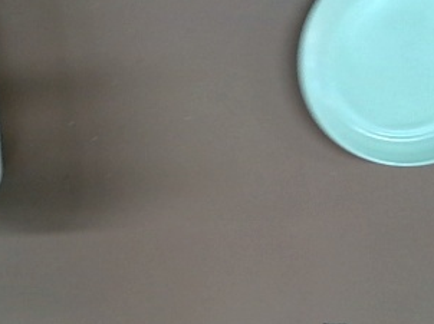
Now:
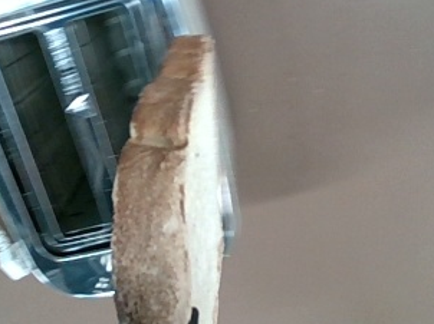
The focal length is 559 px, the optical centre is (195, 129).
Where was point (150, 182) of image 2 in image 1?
out of view
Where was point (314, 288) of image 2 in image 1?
out of view
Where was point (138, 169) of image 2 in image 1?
out of view
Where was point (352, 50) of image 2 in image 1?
[126, 107]
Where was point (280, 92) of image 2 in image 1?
[57, 133]
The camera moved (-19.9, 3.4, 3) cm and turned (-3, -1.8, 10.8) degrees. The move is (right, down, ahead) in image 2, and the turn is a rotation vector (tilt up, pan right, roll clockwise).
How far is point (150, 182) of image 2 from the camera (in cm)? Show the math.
Match in image 1: out of view, so can't triangulate
Depth by eye ≈ 14.4 cm
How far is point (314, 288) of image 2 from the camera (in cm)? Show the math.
Match in image 1: out of view, so can't triangulate
Depth by eye ≈ 59.5 cm
